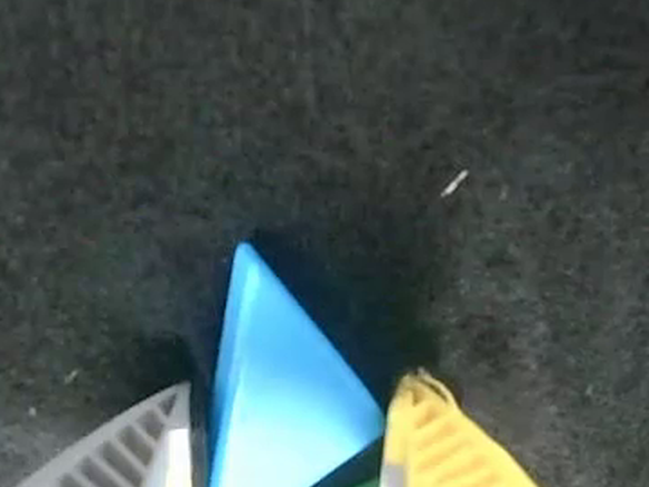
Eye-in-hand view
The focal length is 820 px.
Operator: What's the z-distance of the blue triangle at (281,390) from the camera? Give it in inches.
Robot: around 4.2 inches
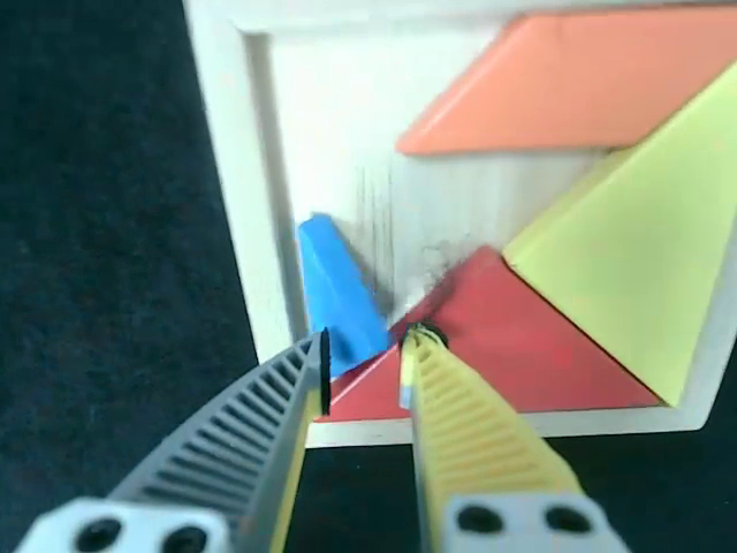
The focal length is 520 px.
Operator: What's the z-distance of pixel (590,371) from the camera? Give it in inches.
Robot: around 5.3 inches
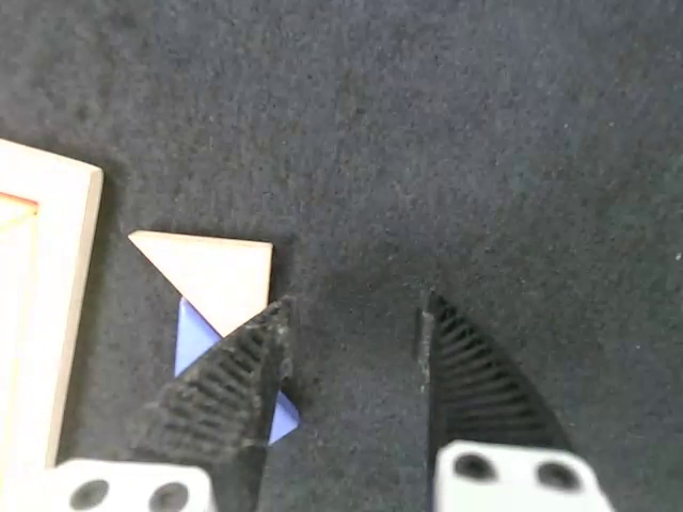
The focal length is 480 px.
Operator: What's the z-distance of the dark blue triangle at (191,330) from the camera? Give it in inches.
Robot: around 5.1 inches
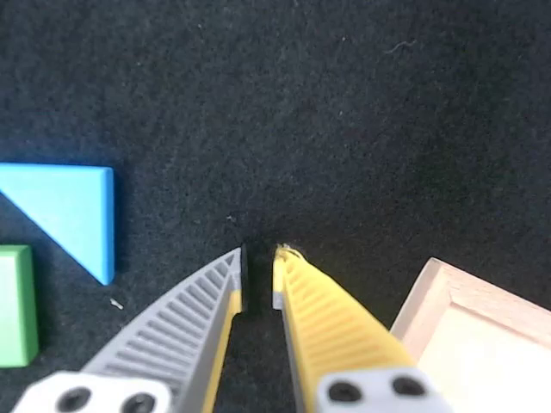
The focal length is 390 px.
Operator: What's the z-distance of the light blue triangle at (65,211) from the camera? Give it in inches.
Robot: around 4.3 inches
